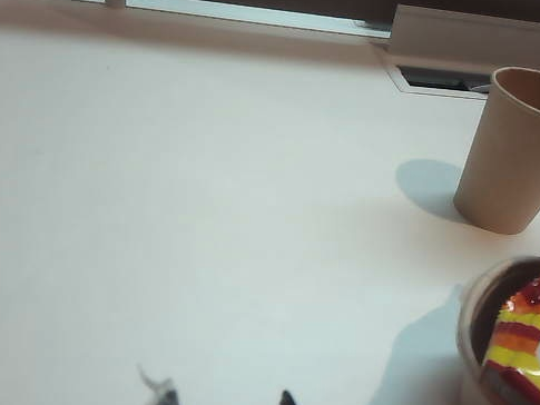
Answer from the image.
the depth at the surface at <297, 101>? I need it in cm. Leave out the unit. 46.9
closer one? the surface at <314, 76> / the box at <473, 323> box at <473, 323>
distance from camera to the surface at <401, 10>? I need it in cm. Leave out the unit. 57.8
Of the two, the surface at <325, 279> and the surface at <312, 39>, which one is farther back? surface at <312, 39>
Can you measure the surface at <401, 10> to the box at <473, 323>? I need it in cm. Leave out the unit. 45.5
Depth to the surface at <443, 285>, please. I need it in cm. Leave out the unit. 30.1
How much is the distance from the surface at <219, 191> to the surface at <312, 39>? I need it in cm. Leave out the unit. 33.9
